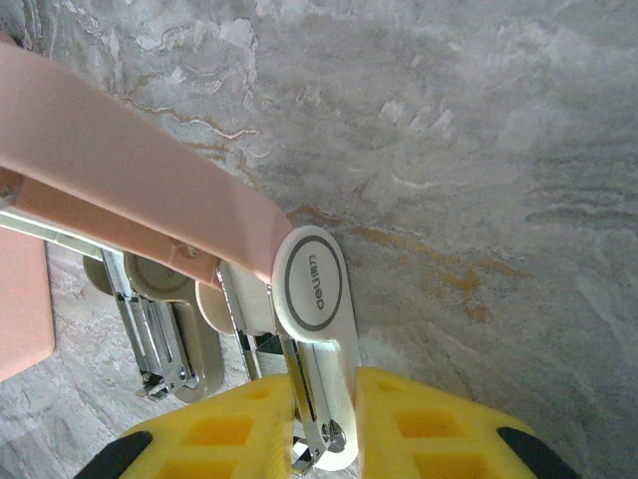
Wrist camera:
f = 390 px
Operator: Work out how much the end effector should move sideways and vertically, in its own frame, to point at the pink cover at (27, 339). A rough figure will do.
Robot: 6 inches to the left, 2 inches down.
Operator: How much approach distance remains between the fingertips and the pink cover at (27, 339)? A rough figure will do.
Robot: 3 inches.
